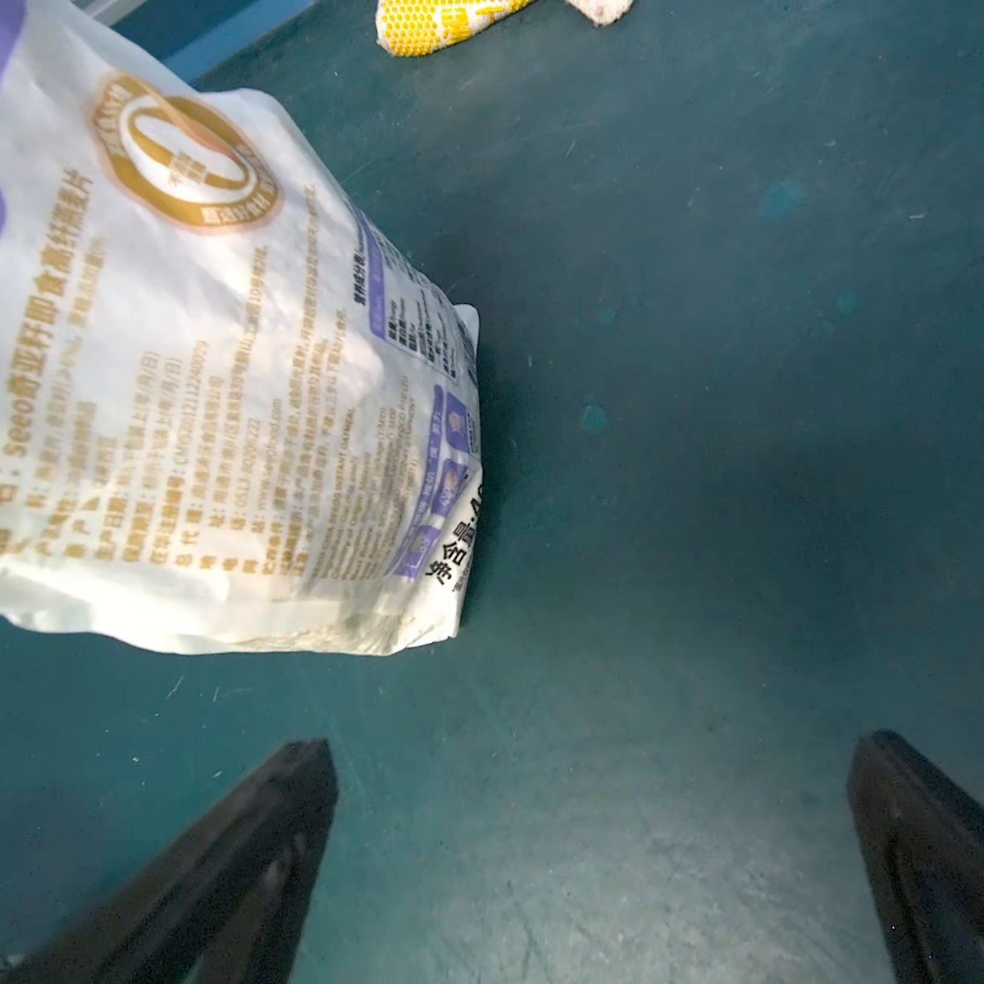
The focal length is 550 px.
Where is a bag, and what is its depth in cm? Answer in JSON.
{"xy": [134, 418], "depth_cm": 12.4}
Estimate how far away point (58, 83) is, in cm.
12.8
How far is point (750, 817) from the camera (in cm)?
18.3
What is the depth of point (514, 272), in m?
0.280
